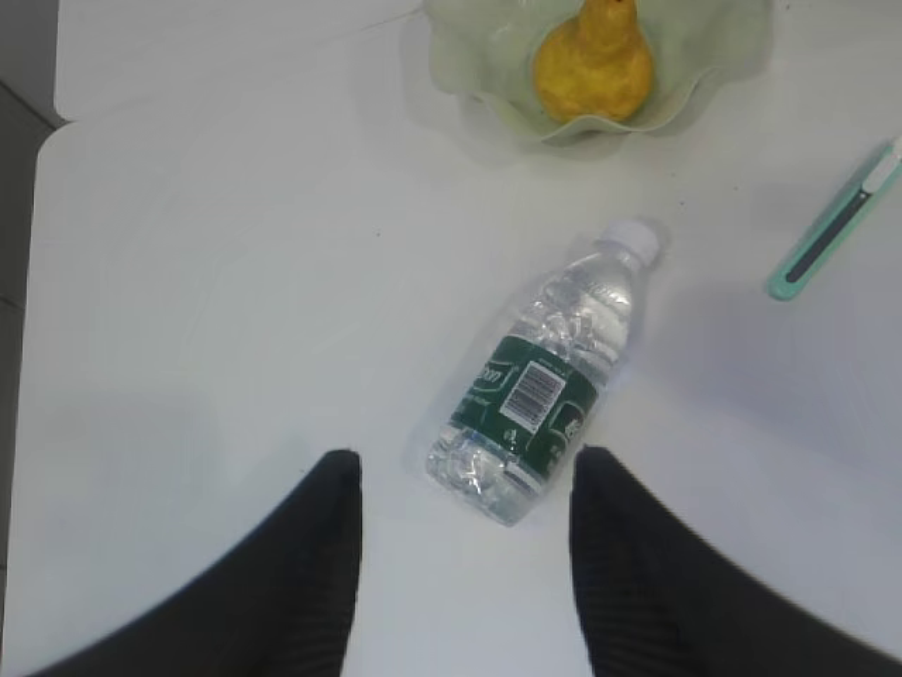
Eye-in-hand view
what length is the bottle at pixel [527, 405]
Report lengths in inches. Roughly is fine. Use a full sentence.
At full length, the bottle at pixel [527, 405] measures close to 7 inches.
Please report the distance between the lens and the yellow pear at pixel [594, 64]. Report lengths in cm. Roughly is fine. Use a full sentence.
The distance from the camera to the yellow pear at pixel [594, 64] is 42 centimeters.
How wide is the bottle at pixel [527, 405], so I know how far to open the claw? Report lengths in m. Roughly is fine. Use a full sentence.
Edge to edge, the bottle at pixel [527, 405] spans 0.06 meters.
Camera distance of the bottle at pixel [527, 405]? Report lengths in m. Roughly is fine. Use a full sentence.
In this image, the depth of the bottle at pixel [527, 405] is roughly 0.34 meters.
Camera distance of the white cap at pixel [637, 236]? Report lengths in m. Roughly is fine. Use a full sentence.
Along the camera's viewing axis, the white cap at pixel [637, 236] is 0.38 meters out.
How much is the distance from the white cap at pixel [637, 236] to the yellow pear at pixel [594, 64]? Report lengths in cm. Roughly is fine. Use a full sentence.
The Euclidean distance from the white cap at pixel [637, 236] to the yellow pear at pixel [594, 64] measures 11 centimeters.
